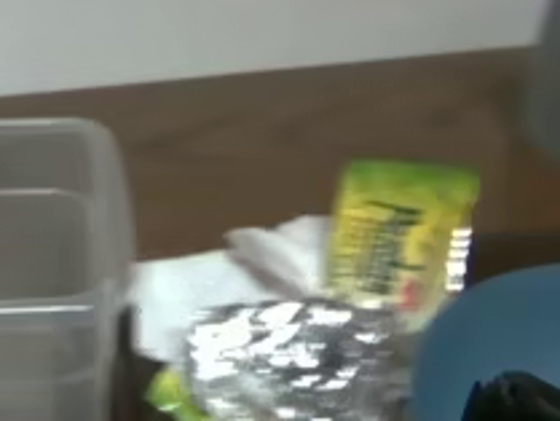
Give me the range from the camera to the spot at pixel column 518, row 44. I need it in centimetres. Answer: Looks like 75.4 cm.
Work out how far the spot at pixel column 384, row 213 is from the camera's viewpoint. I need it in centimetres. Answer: 38.9 cm.
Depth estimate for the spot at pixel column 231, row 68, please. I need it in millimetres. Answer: I'd say 666 mm.
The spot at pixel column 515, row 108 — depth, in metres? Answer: That's 0.655 m.
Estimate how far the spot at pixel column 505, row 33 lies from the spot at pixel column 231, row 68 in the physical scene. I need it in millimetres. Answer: Around 227 mm, point to point.
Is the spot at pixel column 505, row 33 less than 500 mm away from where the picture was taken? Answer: Nope.
